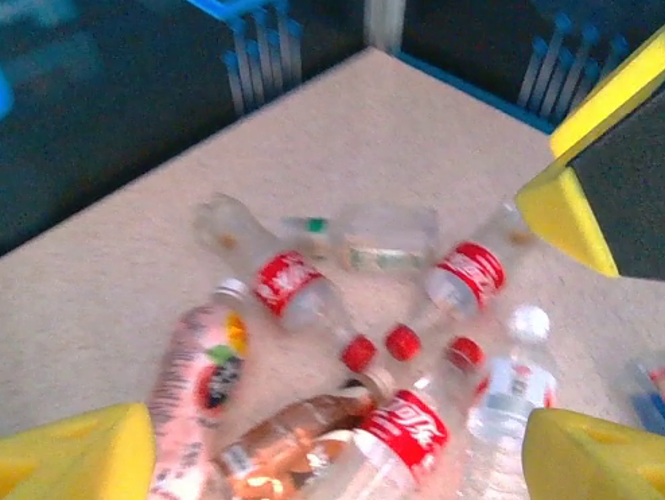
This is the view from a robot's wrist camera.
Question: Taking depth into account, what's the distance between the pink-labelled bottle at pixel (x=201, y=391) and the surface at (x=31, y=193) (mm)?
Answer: approximately 330 mm

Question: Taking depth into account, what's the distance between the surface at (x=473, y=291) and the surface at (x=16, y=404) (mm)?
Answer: approximately 425 mm

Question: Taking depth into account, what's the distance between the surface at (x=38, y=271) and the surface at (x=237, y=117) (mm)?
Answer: approximately 331 mm

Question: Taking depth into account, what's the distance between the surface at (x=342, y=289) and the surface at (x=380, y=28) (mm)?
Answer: approximately 487 mm

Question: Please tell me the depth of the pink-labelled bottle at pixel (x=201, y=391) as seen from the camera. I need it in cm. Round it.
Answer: approximately 42 cm

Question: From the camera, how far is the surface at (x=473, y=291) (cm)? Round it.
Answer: approximately 48 cm

